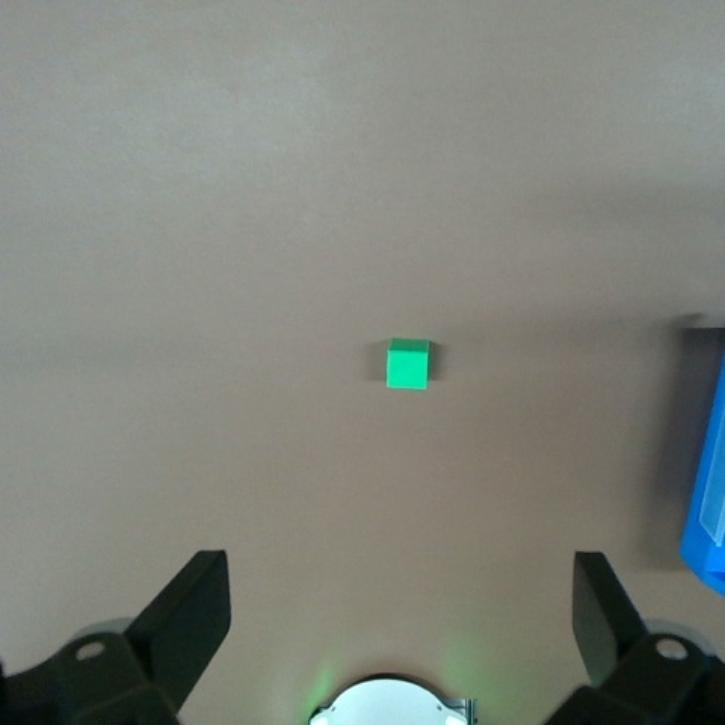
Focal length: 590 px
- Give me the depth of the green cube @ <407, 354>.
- approx. 50.0 centimeters
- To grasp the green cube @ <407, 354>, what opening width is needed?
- approx. 3.5 centimeters
